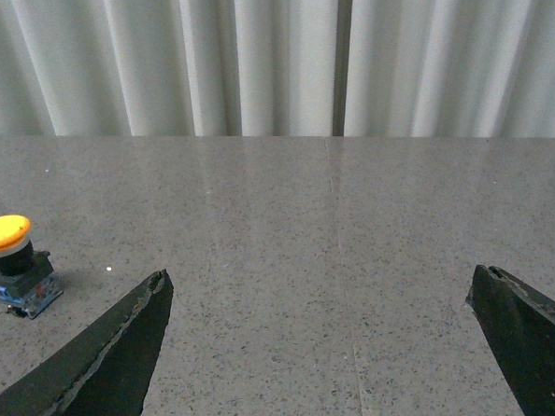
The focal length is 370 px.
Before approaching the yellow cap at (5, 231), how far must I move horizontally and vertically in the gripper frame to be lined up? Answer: Left by 8.5 inches, down by 3.6 inches
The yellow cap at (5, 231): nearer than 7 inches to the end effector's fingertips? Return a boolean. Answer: False
